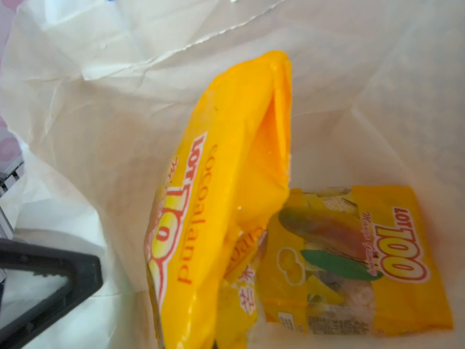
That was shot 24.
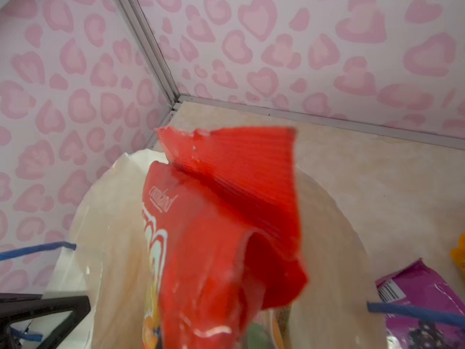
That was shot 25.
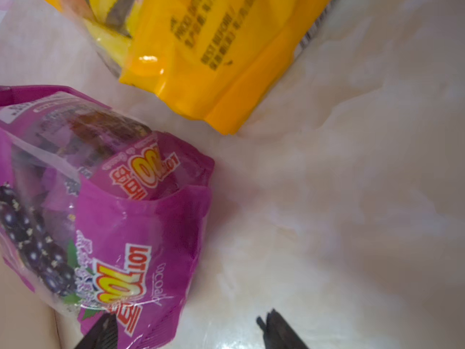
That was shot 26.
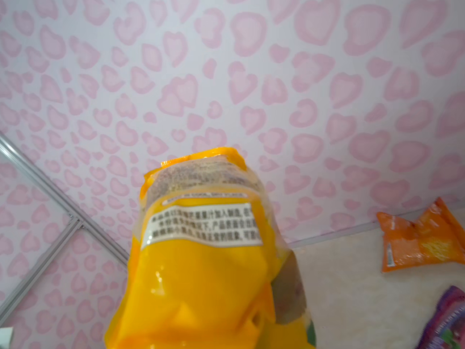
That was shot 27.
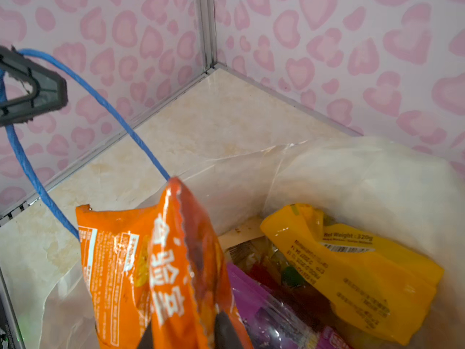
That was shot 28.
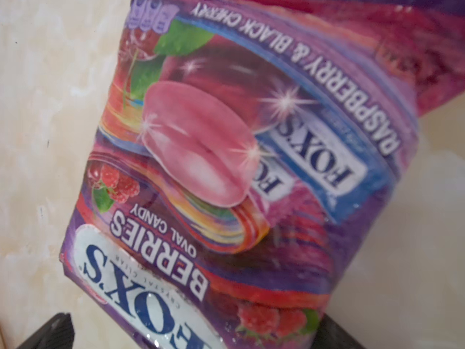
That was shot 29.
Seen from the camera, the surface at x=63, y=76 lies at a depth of 152 mm.
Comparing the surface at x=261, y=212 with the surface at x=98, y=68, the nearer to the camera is the surface at x=261, y=212.
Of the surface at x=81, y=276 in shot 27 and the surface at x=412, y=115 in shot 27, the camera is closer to the surface at x=412, y=115 in shot 27.
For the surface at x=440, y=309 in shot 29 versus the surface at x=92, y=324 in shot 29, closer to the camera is the surface at x=440, y=309 in shot 29.
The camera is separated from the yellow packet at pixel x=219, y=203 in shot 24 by 71 mm.
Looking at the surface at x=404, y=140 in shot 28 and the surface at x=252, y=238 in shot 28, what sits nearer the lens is the surface at x=252, y=238 in shot 28.
